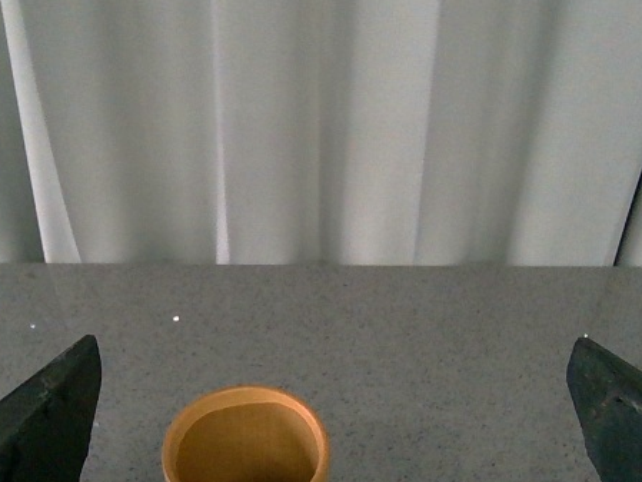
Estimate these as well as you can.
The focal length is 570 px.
As the crow flies, pixel (300, 20) to the holder near (245, 475) is 38.7 cm.
How much farther the holder near (245, 475) is than pixel (65, 431) from the camera: 24.6 cm.
The estimated depth of pixel (595, 271) from the camera is 67.8 cm.
Pixel (122, 322) is at a depth of 56.7 cm.
In this image, the depth of pixel (180, 248) is roughly 69.5 cm.
